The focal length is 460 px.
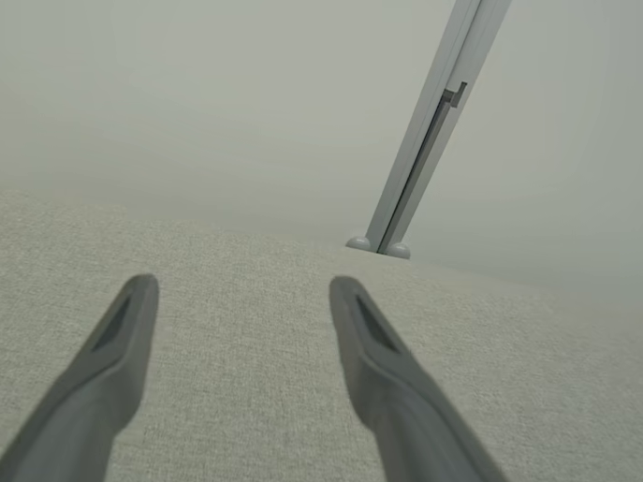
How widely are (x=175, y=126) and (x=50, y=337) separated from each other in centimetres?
47.9

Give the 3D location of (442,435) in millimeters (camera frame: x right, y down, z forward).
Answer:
(17, 28, 68)

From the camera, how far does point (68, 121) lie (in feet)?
2.119

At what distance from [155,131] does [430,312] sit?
0.490 m

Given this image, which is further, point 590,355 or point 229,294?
point 590,355

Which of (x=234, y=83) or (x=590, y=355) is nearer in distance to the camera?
(x=590, y=355)

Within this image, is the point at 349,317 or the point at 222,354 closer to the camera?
the point at 349,317

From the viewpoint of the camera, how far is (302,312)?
0.333 metres

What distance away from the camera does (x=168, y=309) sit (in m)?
0.293

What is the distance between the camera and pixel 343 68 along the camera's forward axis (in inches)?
25.40

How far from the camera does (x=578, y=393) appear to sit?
0.335m

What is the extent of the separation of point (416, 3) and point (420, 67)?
8.1cm

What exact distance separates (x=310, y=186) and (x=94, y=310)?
0.488 m

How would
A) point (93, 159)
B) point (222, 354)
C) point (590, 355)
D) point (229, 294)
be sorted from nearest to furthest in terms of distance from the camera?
1. point (222, 354)
2. point (229, 294)
3. point (590, 355)
4. point (93, 159)

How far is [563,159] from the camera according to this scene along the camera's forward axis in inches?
29.13

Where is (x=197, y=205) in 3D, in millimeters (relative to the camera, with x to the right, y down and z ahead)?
(-199, -58, 724)

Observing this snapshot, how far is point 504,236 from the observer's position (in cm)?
79.9

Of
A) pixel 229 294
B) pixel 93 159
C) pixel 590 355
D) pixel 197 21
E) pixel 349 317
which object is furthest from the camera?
pixel 93 159

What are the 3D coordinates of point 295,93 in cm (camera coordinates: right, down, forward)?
(-3.8, -20.9, 65.4)

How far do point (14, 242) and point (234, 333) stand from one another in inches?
7.26

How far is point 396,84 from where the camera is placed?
2.174 ft

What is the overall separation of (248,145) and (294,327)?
0.432 metres

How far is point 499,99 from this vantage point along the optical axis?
2.267 ft
